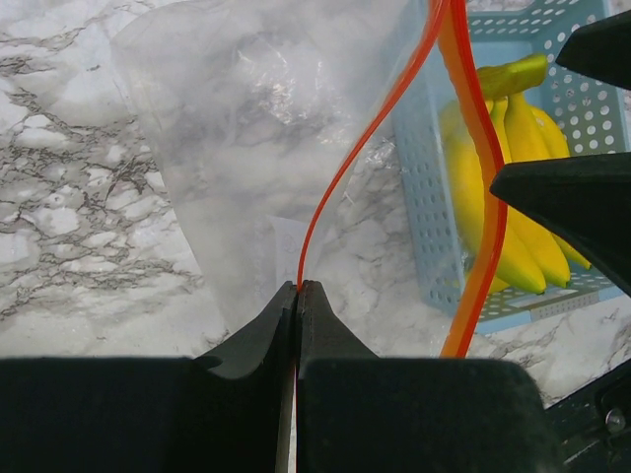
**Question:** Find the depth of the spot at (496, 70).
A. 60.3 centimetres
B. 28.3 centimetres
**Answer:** B

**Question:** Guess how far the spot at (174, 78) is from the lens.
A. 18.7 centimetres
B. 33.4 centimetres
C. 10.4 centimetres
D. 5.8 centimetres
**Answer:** B

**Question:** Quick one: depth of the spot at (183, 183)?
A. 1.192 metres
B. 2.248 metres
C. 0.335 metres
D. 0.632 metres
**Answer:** C

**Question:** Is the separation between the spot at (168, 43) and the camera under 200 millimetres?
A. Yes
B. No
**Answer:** B

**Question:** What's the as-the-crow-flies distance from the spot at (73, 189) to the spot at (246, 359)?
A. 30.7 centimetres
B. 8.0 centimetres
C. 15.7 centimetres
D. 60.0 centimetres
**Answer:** A

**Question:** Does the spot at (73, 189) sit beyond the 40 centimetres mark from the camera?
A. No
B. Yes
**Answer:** A

